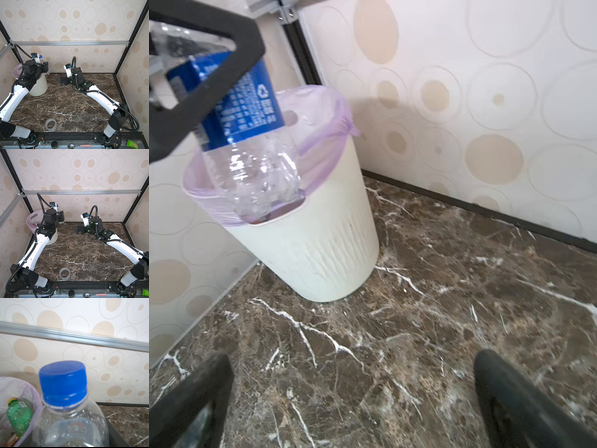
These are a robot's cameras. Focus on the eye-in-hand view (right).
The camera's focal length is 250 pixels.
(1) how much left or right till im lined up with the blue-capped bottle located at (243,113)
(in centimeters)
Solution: left by 6 cm
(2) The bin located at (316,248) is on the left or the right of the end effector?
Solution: left
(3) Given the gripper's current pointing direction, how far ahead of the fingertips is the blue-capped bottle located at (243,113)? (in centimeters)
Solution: 9 cm
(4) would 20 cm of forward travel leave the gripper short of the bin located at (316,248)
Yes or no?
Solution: yes
